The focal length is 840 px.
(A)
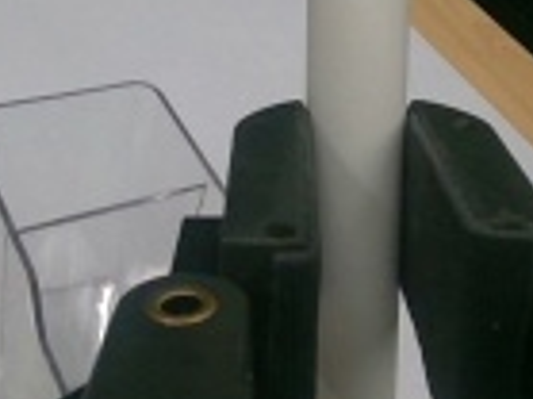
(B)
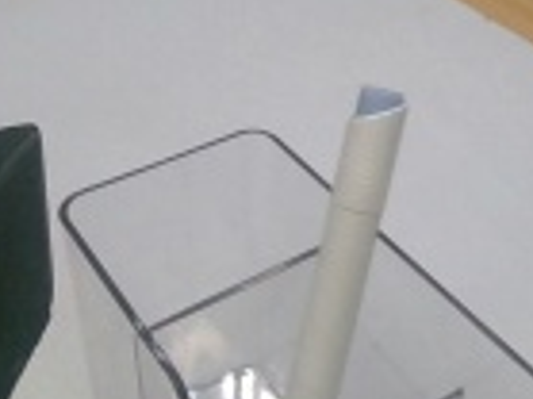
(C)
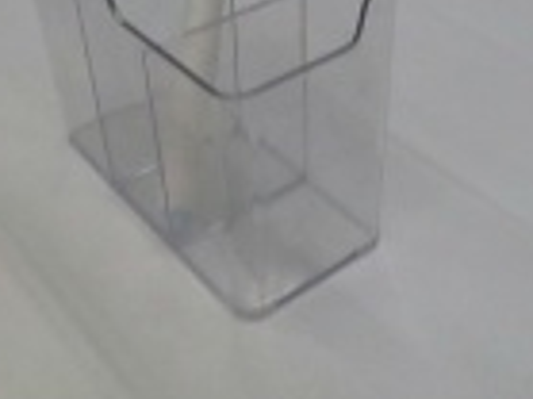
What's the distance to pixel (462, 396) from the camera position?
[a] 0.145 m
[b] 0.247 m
[b]
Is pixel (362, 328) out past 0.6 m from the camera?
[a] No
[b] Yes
[a]
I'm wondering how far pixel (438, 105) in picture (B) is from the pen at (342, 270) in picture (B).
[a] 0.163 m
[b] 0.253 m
[b]
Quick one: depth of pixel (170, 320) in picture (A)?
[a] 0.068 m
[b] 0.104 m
[a]
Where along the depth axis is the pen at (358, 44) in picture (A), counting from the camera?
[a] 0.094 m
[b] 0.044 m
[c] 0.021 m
[a]
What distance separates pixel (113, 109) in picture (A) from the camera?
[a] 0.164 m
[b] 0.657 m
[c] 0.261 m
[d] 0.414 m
[c]
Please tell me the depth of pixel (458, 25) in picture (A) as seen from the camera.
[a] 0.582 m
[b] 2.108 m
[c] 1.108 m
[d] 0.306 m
[a]
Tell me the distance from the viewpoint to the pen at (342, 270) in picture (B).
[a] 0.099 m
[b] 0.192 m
[b]
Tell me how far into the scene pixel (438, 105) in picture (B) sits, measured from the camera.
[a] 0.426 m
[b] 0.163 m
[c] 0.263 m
[a]
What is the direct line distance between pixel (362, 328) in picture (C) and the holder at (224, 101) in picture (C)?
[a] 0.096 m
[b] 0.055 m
[a]
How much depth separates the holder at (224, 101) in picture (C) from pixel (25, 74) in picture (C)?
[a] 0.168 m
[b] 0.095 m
[a]
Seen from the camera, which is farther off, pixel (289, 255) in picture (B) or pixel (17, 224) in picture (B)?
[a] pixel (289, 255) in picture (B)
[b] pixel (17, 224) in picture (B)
[a]
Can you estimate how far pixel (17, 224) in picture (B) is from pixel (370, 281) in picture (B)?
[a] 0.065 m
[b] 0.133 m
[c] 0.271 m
[b]
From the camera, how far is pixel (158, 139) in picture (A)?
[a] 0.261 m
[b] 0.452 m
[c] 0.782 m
[a]
